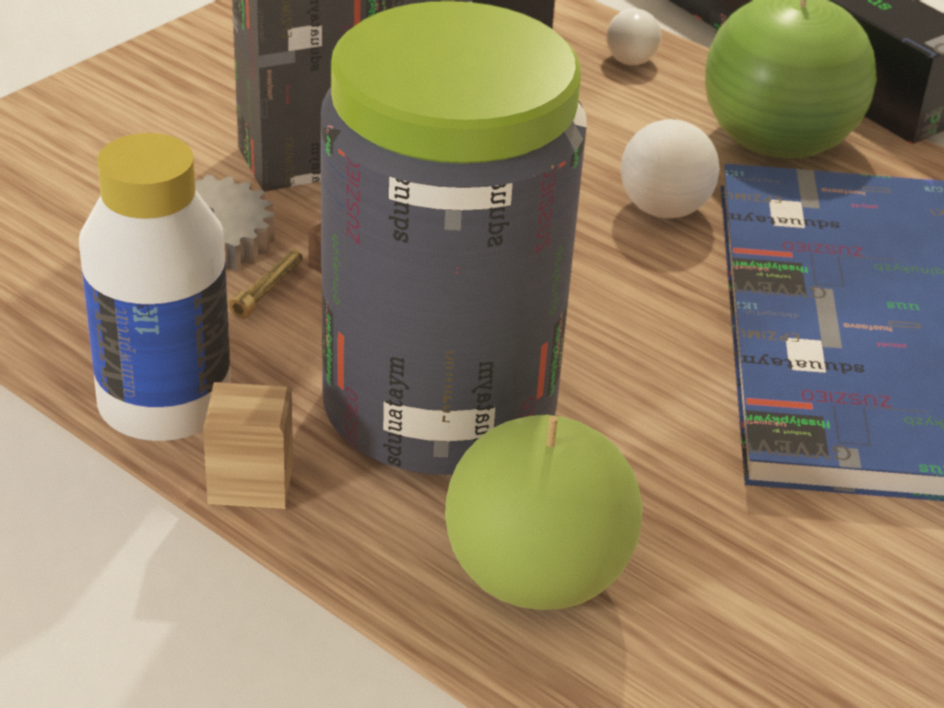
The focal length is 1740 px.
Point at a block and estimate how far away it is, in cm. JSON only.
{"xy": [249, 445], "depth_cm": 55.3}
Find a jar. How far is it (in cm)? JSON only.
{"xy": [446, 227], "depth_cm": 51.7}
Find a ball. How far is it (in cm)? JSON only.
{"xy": [669, 169], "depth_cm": 68.8}
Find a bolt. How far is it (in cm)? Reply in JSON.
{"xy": [253, 294], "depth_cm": 65.0}
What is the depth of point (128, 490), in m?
0.579
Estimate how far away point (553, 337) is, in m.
0.570
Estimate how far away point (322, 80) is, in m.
0.693
